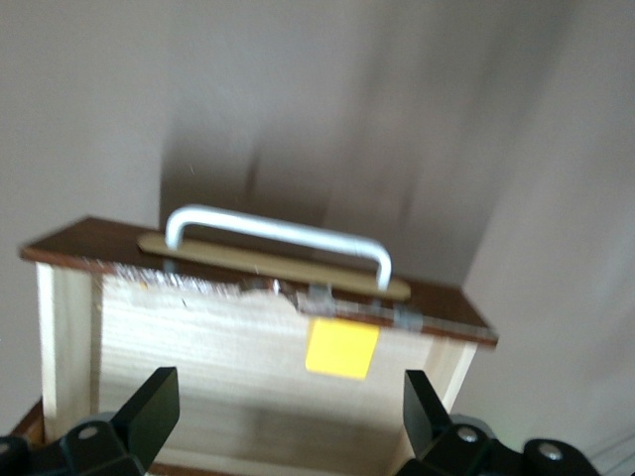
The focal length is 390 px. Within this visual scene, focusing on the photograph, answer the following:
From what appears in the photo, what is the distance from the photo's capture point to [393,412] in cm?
38.1

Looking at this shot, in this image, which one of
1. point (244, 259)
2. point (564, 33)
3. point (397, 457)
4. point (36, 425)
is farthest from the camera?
point (397, 457)

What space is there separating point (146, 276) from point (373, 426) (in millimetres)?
274

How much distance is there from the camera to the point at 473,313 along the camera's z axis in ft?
0.938

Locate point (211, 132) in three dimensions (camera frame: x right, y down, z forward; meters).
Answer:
(-0.110, -0.109, 0.389)

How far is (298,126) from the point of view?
38.6 cm

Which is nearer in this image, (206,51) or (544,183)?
(206,51)

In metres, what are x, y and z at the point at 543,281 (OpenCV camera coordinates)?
(0.265, 0.049, 0.453)

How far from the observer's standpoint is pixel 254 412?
37.8 cm

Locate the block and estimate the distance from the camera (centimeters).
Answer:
(342, 348), 29.7 centimeters

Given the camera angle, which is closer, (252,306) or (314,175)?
(252,306)

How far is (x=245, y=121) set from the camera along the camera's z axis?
15.16 inches

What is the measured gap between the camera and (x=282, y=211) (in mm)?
422

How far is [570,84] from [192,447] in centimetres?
52.5

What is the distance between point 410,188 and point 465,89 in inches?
4.32

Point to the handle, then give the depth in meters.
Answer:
(279, 230), 0.277 meters

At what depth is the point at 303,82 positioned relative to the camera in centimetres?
37.0

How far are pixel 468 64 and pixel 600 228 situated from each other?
0.788ft

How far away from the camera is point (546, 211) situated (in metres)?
0.419
